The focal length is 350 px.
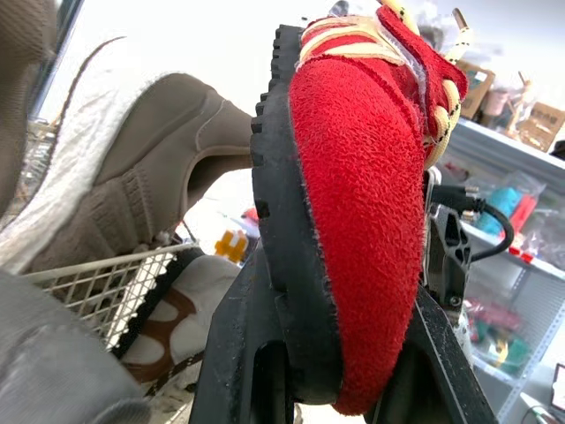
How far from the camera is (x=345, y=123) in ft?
0.200

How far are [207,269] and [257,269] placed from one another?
17.3 cm

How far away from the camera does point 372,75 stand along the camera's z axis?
7.4 centimetres

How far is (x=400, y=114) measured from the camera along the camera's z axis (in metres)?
0.069

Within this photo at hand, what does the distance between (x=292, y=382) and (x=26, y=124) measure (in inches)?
4.27

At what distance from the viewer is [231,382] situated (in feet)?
0.182

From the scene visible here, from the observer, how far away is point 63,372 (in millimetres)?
66

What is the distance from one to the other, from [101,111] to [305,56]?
163 millimetres

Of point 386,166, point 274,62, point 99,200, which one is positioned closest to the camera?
point 386,166

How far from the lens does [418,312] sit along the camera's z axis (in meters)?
0.067

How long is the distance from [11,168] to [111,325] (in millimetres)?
147

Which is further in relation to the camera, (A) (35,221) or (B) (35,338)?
(A) (35,221)

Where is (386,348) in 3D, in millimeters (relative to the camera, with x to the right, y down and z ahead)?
(17, 23, 57)

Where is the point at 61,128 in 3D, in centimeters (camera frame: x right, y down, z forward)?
(-13.6, -4.9, 21.0)

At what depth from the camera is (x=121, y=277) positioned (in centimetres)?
20.5

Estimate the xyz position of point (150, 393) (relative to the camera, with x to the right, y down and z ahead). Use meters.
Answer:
(-0.078, 0.107, 0.200)

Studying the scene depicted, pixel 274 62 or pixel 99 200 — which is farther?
pixel 99 200

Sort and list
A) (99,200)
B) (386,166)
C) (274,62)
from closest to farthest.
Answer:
(386,166)
(274,62)
(99,200)

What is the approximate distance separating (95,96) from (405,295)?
21.4 cm

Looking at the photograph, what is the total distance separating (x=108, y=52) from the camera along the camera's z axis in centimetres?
21.1

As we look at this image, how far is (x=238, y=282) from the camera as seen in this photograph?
7.3 centimetres

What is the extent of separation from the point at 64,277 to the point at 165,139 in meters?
0.090

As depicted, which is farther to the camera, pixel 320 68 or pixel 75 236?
pixel 75 236
